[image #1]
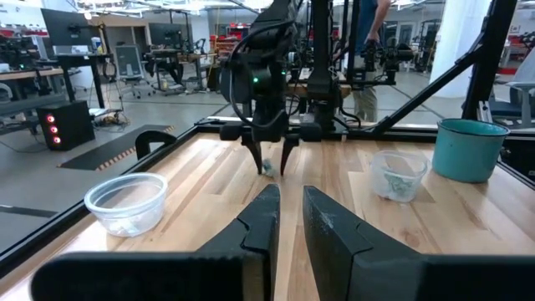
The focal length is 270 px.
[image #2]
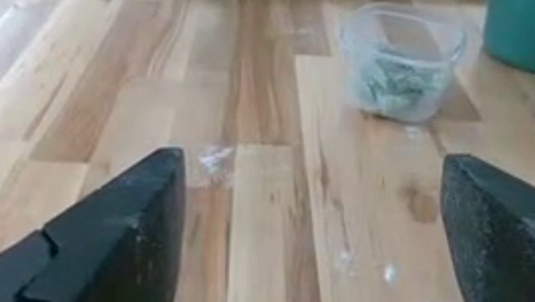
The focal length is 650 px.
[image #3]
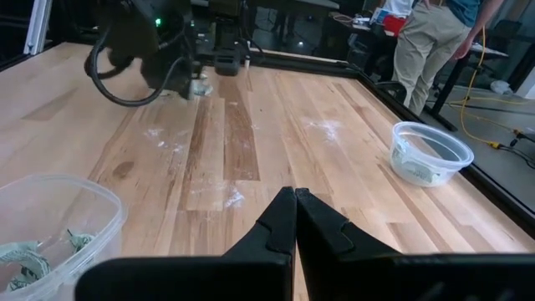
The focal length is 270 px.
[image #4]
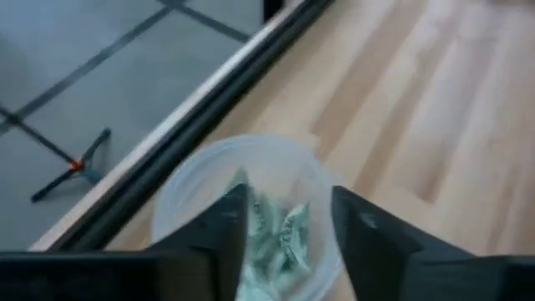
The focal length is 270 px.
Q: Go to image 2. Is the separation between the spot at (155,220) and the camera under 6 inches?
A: yes
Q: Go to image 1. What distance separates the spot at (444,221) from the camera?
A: Maybe 15.4 inches.
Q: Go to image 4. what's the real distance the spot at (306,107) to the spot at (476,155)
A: It comes to 6.0 inches.
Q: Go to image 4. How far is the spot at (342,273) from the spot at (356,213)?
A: I'd say 4.8 inches.
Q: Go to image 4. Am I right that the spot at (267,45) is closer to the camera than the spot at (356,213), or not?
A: no
